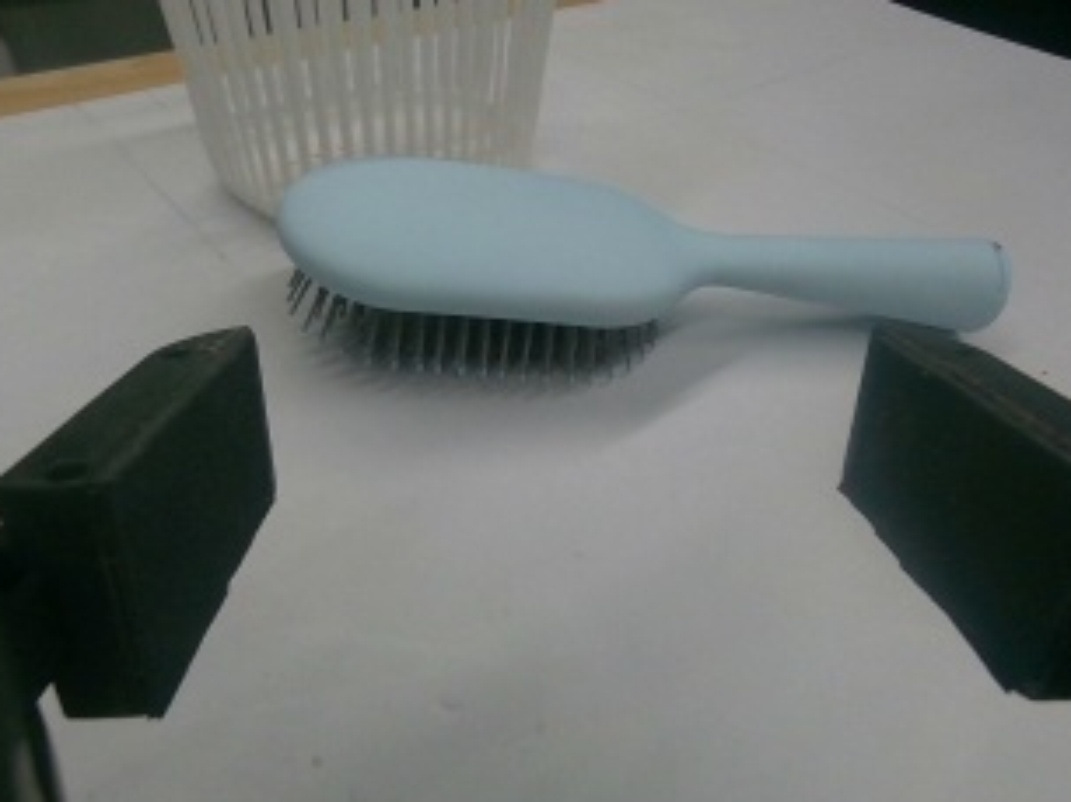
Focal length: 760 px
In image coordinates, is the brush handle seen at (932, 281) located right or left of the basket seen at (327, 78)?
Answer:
Right.
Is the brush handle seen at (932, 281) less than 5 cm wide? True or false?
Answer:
True.
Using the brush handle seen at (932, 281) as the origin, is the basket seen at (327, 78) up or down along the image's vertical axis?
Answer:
Up.
